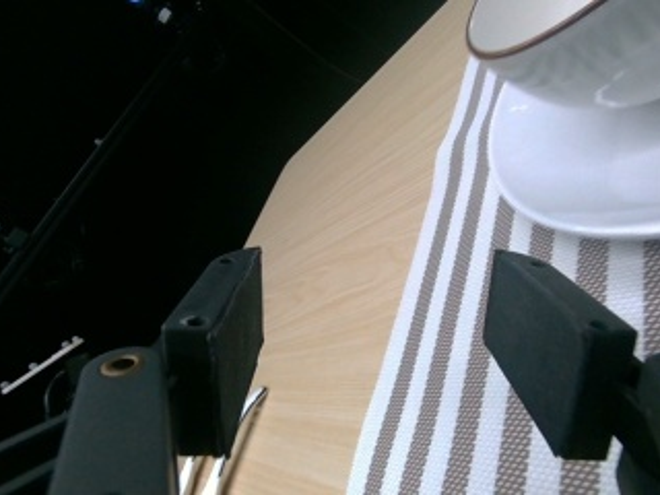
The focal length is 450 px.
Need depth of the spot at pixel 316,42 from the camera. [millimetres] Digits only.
1526
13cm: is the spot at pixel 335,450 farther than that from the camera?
Yes.
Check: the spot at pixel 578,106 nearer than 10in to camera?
Yes.
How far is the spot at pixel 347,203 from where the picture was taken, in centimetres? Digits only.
41.7
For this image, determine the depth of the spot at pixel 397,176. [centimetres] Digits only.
35.3
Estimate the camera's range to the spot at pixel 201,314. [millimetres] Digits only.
75
